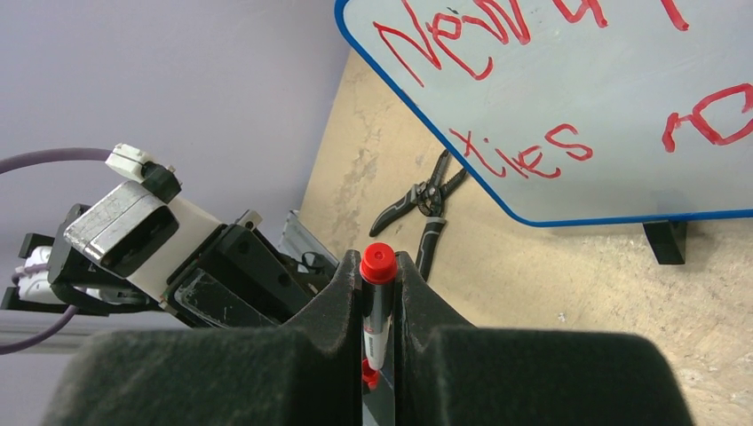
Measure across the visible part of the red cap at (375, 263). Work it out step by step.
True span ~ 1.1 cm
Edges: (360, 263), (396, 263)
Apparent span = 396 - 360 = 36 px
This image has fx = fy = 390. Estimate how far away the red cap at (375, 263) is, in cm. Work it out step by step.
Depth = focal length * true span / apparent span = 390 * 1.1 / 36 = 11.9 cm
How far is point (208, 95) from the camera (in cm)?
66.2
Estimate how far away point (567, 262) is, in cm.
28.9
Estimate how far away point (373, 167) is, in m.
0.563
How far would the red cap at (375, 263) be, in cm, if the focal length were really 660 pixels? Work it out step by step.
Depth = focal length * true span / apparent span = 660 * 1.1 / 36 = 20.2 cm
